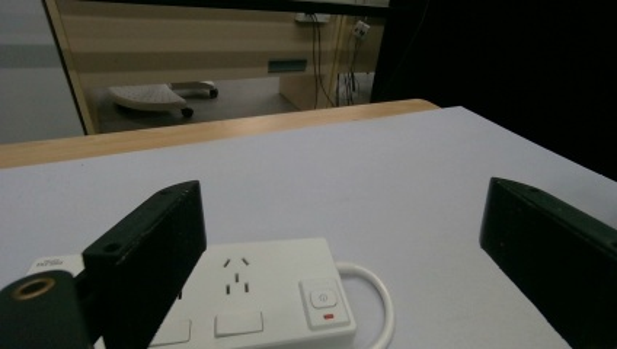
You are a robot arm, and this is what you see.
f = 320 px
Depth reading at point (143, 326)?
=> 69 mm.
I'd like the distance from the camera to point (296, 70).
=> 1658 mm.
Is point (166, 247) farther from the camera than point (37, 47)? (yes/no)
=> No.
